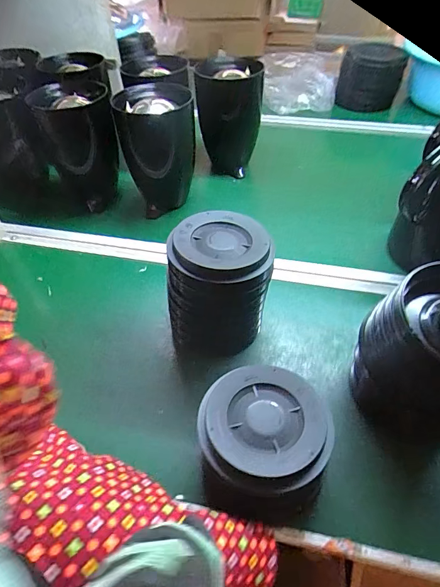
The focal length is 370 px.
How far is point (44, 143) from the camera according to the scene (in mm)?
659

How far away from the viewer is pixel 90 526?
23.8 centimetres

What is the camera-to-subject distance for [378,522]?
0.36 metres

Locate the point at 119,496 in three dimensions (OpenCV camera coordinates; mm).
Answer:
(-72, 145, 265)

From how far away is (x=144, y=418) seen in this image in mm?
428

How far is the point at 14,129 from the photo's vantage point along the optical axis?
64.7cm

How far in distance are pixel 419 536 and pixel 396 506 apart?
29 mm

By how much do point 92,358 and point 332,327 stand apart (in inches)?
12.70

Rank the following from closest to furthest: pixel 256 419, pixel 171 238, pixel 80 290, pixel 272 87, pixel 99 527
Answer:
pixel 99 527, pixel 256 419, pixel 171 238, pixel 80 290, pixel 272 87

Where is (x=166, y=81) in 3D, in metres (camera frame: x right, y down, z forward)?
(-0.093, -0.373, 0.650)

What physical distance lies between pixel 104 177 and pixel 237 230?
400 mm

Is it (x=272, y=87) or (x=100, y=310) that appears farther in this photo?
(x=272, y=87)

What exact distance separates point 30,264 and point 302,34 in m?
1.89

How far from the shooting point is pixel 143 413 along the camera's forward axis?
0.43 metres

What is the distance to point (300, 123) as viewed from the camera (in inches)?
37.91

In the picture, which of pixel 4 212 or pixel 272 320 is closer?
pixel 272 320

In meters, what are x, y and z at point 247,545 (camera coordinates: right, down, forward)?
(0.022, 0.199, 0.292)

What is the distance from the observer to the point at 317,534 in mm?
347

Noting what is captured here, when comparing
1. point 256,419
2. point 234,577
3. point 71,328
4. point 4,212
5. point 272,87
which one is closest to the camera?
point 234,577

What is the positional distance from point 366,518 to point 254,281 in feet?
0.85

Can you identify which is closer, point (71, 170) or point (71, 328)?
point (71, 328)

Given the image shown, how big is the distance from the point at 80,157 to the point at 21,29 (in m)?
0.57

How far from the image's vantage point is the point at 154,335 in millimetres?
506
